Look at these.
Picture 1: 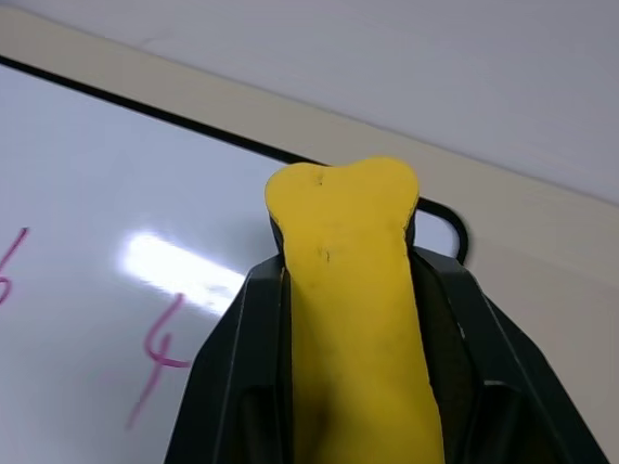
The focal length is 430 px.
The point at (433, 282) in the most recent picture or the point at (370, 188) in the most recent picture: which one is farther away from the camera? the point at (370, 188) in the most recent picture
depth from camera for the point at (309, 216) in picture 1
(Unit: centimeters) roughly 10.1 cm
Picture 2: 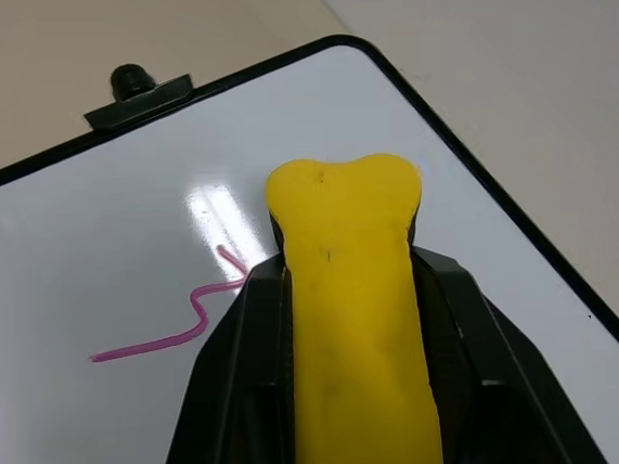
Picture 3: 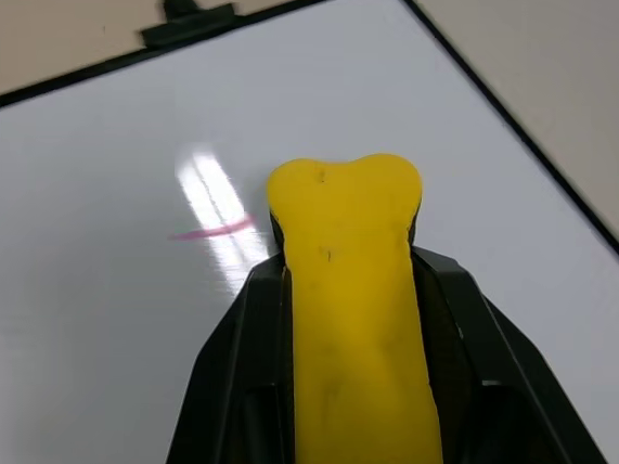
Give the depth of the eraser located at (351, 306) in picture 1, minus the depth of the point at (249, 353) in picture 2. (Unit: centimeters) 2.1 cm
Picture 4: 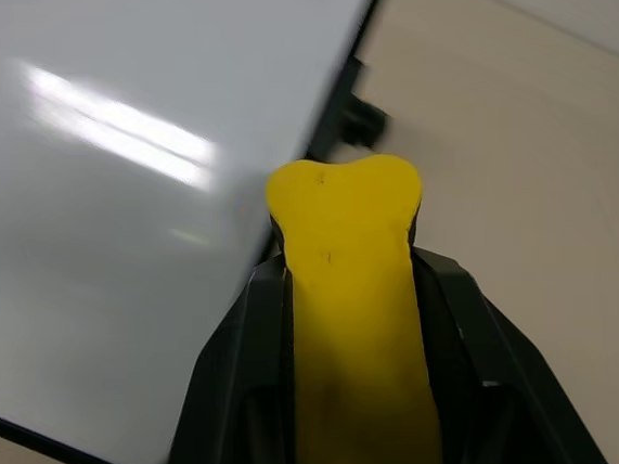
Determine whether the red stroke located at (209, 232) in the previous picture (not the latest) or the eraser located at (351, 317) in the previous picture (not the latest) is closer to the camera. the eraser
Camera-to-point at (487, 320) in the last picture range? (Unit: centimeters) roughly 7.0 cm
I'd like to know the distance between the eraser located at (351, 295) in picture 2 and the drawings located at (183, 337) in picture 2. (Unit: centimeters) roughly 4.6 cm
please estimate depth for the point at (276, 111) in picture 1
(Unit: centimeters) roughly 20.7 cm
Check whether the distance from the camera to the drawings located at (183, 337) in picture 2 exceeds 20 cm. no
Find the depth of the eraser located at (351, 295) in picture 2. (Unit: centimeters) roughly 8.7 cm
